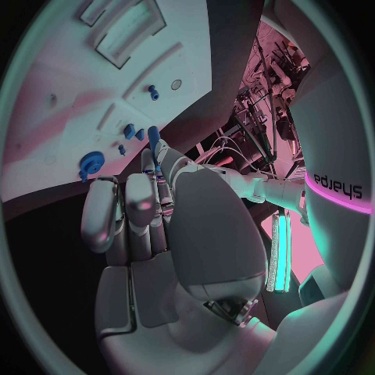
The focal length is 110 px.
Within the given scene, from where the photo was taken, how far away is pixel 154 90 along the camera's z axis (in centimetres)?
14.3

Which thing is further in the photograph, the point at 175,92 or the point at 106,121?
the point at 175,92

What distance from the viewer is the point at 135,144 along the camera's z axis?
0.28 meters

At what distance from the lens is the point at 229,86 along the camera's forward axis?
0.27 m

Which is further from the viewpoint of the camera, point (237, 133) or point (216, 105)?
point (237, 133)

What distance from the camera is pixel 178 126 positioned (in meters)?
0.35

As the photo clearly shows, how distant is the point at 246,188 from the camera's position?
0.39 metres

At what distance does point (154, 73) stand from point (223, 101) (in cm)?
32.7

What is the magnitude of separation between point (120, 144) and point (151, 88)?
0.469 ft

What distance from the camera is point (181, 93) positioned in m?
0.20

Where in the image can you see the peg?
(156, 142)

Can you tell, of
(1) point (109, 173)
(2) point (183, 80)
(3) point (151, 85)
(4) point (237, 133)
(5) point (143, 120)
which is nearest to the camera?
(3) point (151, 85)

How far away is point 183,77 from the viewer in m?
0.16

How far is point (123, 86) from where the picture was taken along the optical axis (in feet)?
0.38

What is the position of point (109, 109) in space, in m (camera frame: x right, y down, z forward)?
(-0.126, -0.104, 0.130)

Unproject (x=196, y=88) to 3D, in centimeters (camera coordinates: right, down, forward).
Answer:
(2.8, -19.0, 21.0)

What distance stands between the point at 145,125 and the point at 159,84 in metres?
0.10

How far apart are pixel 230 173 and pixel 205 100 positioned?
21.2 centimetres
